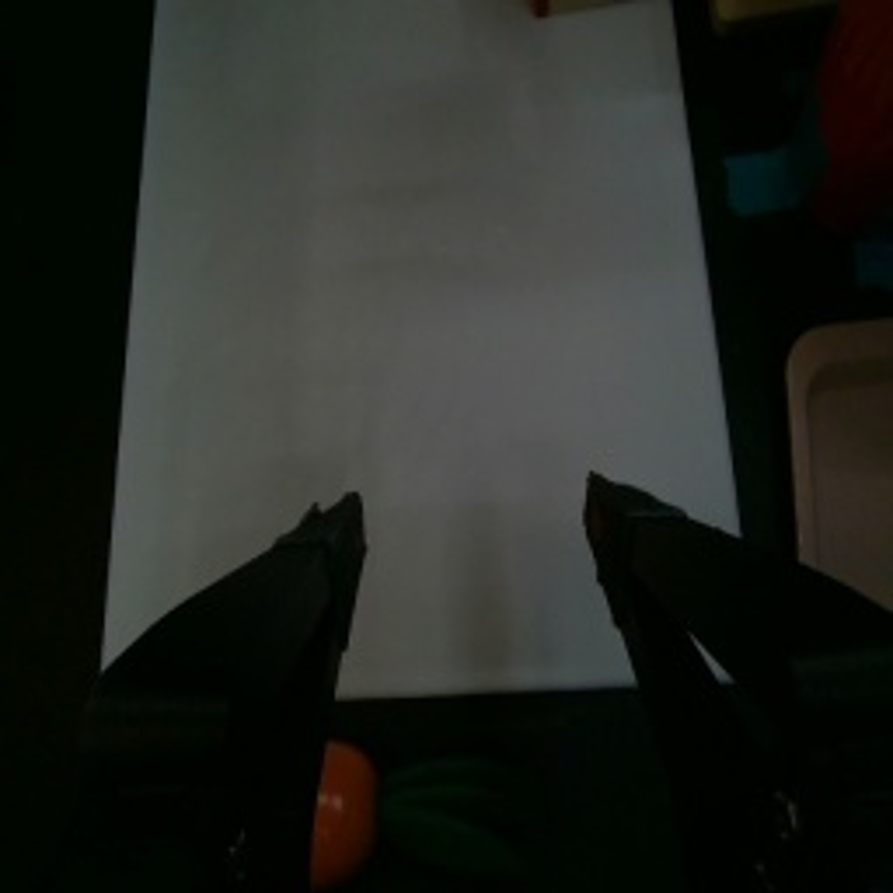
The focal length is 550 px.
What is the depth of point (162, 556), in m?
0.235
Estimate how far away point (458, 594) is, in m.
0.218
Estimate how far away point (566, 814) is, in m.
0.203
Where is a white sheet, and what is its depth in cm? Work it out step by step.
Position in the image: (420, 284)
Edges: (130, 348), (713, 348)
Size in pixels = 713 − 130 = 583 px
True size ≈ 26.2 cm
Depth = focal length × true size / size in pixels = 550 × 26.2 / 583 = 24.7 cm
